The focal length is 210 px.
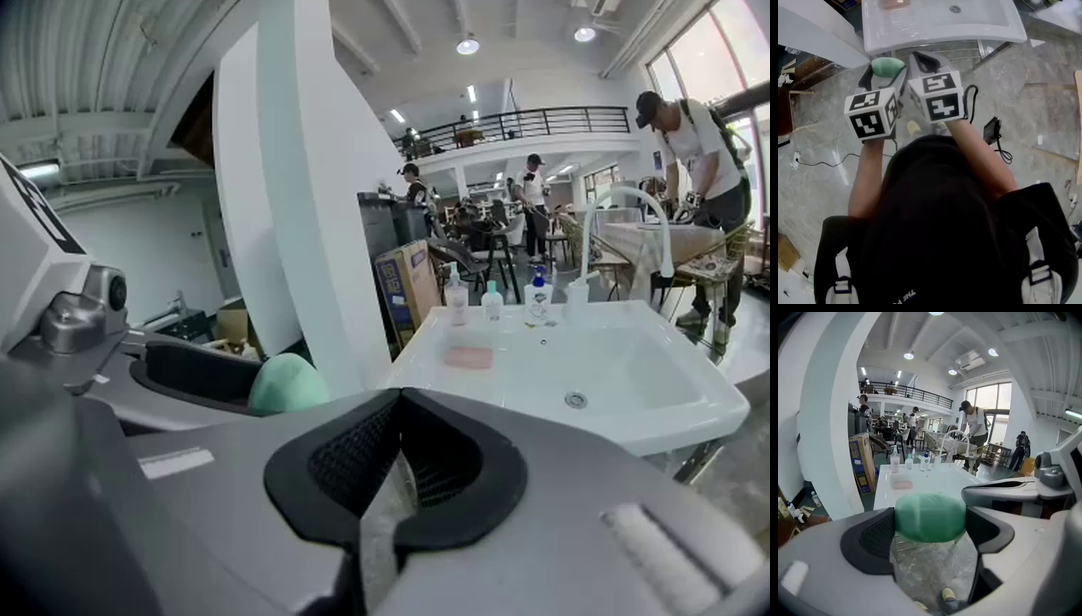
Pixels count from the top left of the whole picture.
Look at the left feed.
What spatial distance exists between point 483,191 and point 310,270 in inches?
233.35

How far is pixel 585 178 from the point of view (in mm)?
3550

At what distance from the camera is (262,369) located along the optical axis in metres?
0.143

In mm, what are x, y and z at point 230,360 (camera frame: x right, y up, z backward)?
(-113, -40, -142)

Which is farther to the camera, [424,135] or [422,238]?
[424,135]

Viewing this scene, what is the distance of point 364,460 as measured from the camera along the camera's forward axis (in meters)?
0.080

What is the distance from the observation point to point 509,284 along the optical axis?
7.045ft

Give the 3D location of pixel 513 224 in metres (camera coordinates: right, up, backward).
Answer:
(1.171, 0.757, -1.682)

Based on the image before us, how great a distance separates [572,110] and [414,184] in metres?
5.378

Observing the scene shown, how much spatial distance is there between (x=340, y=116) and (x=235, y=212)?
1.051 m

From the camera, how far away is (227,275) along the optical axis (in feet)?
11.177

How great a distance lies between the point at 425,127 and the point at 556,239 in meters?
4.596

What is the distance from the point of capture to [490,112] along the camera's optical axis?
12.703 ft

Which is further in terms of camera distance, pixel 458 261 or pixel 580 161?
pixel 580 161

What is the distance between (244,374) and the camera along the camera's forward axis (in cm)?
14.6

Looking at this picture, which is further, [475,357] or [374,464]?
[475,357]

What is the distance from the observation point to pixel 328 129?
58.0 centimetres
